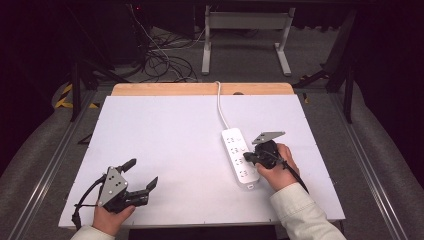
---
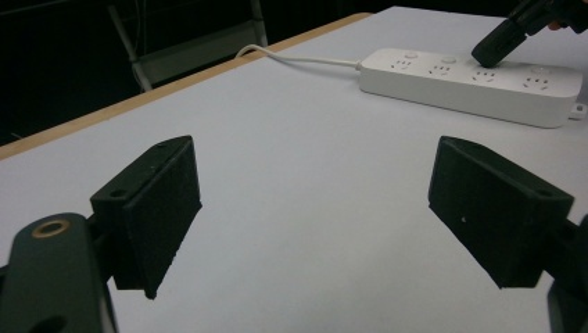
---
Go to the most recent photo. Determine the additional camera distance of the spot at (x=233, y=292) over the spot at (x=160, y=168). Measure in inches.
4.2
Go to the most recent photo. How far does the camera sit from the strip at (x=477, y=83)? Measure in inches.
11.3
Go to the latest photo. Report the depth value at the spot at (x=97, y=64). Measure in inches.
64.3
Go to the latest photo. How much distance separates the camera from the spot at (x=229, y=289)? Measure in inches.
7.5
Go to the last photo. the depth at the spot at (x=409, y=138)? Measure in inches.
11.3
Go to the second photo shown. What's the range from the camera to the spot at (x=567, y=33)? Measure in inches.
16.8
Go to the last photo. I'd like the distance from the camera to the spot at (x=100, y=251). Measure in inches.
2.6
